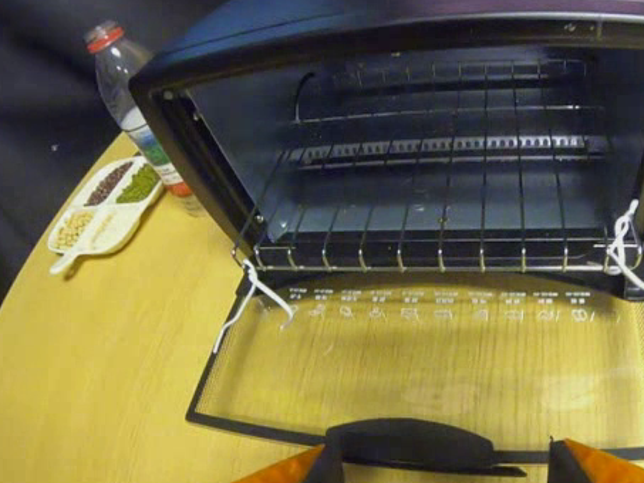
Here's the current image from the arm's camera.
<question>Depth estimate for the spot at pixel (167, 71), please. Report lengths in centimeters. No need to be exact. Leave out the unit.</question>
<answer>20</answer>
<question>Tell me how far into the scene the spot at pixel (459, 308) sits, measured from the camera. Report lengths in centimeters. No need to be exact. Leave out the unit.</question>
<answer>27</answer>
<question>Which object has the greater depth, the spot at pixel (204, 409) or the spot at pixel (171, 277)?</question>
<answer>spot at pixel (171, 277)</answer>
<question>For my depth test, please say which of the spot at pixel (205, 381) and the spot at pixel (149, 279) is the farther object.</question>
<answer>spot at pixel (149, 279)</answer>
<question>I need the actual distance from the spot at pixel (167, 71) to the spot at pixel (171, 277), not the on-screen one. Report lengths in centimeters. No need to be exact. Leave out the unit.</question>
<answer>23</answer>
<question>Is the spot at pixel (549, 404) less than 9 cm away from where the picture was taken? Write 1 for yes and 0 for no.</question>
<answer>0</answer>
